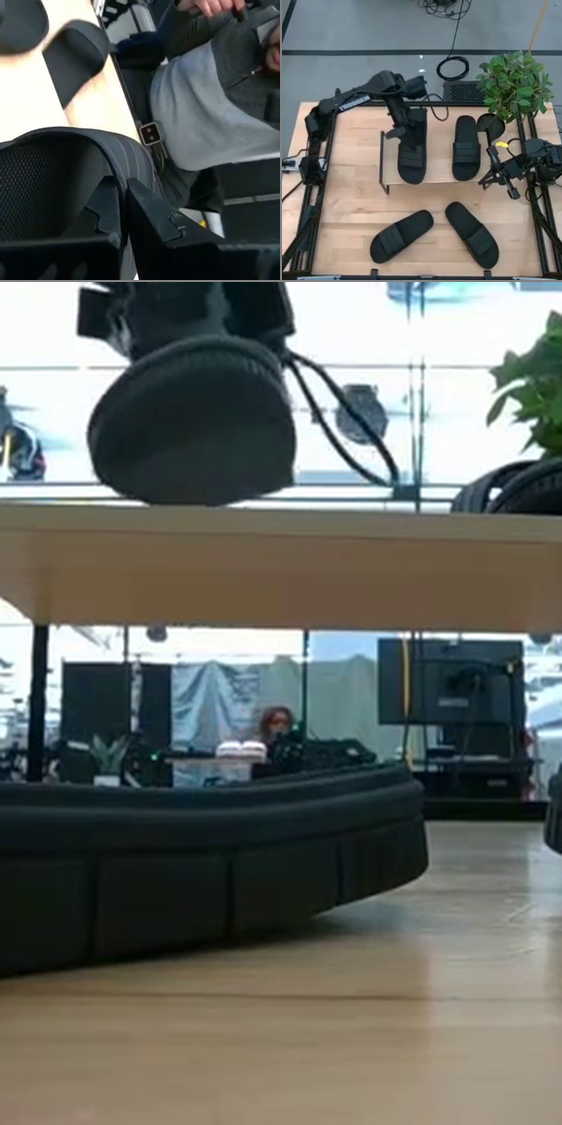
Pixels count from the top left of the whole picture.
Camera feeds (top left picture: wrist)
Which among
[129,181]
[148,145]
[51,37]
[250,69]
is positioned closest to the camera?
[129,181]

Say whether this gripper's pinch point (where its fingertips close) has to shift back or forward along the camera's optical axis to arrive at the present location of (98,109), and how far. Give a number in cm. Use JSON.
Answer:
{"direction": "forward", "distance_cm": 39.0}

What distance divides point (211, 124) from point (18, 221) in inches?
32.75

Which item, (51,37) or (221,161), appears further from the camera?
(221,161)

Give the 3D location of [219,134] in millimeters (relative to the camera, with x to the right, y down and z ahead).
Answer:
(264, -19, 905)

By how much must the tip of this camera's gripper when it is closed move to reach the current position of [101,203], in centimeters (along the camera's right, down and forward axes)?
(-0.5, 0.0, -3.2)

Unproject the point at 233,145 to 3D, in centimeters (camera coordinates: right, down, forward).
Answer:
(31.5, 2.1, 93.2)

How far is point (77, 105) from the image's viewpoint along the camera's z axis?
18.10 inches

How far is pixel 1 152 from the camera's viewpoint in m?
0.12

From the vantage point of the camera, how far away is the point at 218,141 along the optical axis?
3.035ft

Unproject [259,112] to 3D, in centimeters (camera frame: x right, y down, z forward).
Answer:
(35.5, -8.3, 82.5)

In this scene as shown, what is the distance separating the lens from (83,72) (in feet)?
1.57

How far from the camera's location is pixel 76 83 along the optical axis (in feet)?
1.50

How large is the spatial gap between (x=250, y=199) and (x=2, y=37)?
7.588 ft

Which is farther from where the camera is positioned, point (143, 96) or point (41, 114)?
point (143, 96)

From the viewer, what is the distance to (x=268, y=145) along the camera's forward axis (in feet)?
3.00

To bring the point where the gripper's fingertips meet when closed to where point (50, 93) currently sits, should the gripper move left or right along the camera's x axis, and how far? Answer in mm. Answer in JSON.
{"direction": "left", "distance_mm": 82}

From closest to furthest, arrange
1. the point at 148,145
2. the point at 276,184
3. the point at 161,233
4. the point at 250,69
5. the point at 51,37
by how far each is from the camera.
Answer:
the point at 161,233 < the point at 51,37 < the point at 148,145 < the point at 250,69 < the point at 276,184

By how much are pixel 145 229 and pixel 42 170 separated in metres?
0.08

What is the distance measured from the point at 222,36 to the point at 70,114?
26.06 inches

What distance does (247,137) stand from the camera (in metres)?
0.90

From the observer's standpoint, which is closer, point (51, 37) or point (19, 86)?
point (19, 86)

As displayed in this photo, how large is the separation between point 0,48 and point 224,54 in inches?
31.01

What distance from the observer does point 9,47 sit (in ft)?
0.69

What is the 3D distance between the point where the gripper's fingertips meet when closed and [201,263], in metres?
0.07

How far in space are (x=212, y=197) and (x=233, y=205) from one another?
4.209 ft

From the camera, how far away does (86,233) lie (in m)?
0.06
